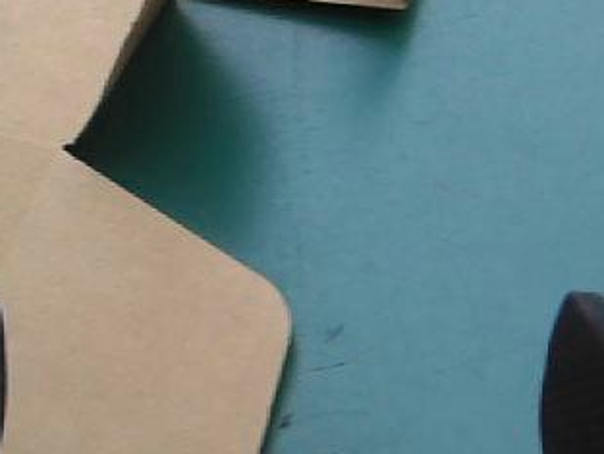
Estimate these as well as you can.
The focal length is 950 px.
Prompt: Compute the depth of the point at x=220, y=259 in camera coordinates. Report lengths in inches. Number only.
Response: 13.0

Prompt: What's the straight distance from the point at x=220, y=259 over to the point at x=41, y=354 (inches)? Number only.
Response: 2.6

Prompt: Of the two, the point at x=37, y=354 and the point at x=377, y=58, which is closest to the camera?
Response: point at x=37, y=354

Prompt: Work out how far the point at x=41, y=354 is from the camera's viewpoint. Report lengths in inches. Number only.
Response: 12.4

